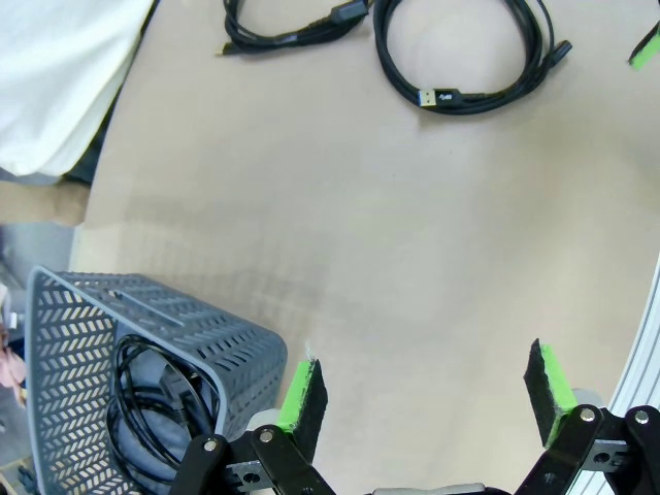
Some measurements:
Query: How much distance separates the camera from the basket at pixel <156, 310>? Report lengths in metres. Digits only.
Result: 0.266
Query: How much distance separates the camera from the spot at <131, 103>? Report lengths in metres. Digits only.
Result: 0.375
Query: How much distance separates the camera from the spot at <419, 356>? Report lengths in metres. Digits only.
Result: 0.295
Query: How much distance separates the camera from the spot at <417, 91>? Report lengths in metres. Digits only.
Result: 0.284
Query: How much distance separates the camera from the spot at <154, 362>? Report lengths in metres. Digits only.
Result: 0.359
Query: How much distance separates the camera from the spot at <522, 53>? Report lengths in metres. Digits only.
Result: 0.269
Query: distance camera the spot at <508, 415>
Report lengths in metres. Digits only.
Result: 0.275
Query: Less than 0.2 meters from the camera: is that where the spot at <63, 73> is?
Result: no
